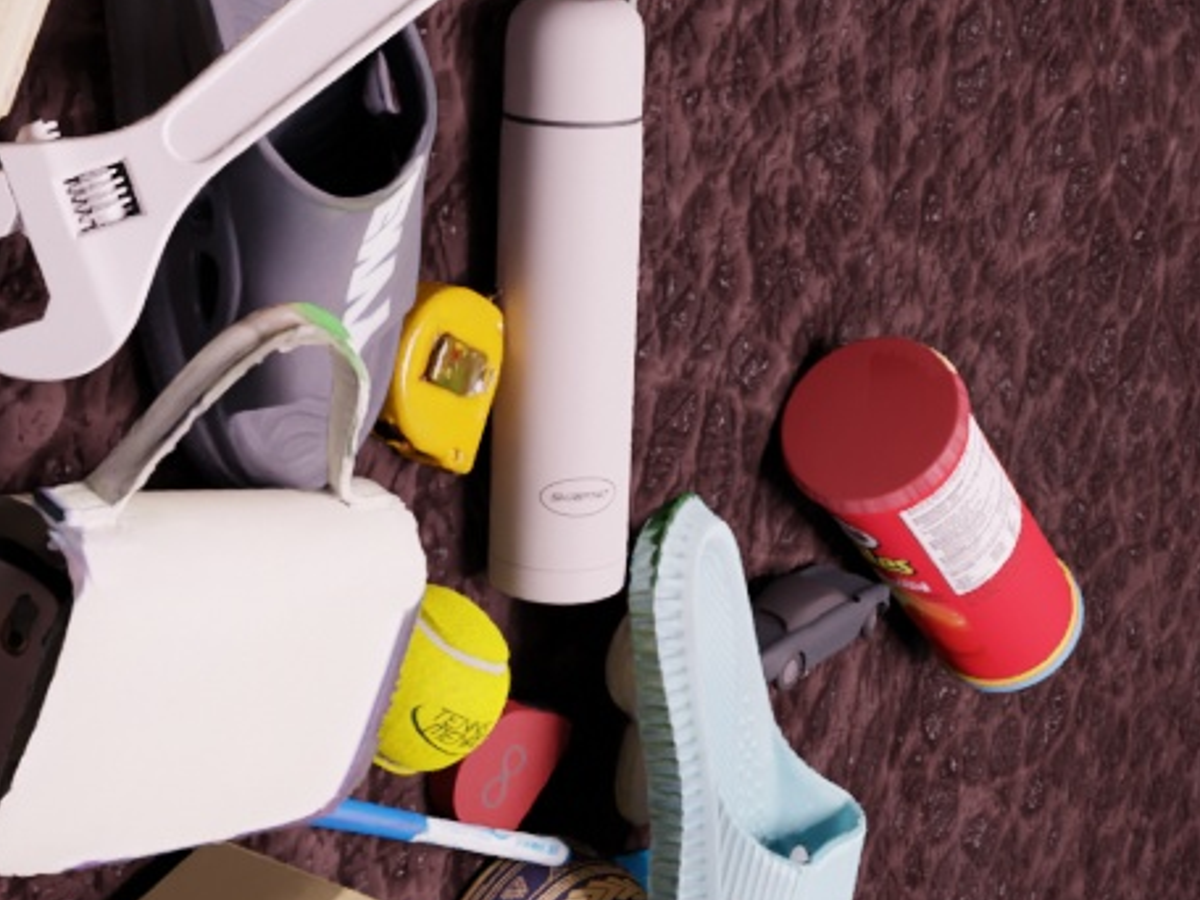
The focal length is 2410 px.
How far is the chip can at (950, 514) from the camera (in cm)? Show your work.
Opposite edges: (818, 358), (1068, 657)
Actual size across the view: about 18.5 cm
Apparent size = sqrt((1068 - 818)^2 + (657 - 358)^2) = 390 px
Distance from the camera = focal length * actual size / apparent size = 2410 * 18.5 / 390 = 114.3 cm
